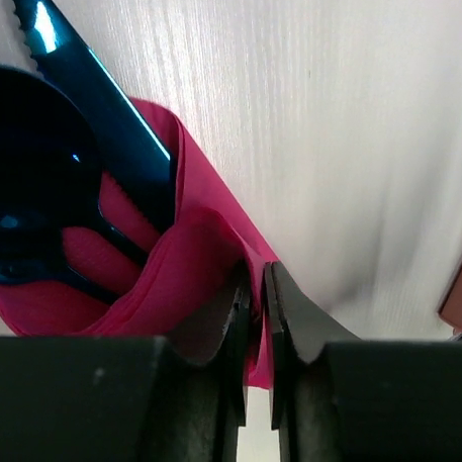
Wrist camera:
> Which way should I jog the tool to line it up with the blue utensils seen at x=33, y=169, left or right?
left
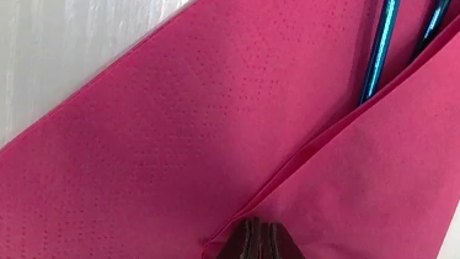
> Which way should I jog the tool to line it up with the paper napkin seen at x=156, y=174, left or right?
left
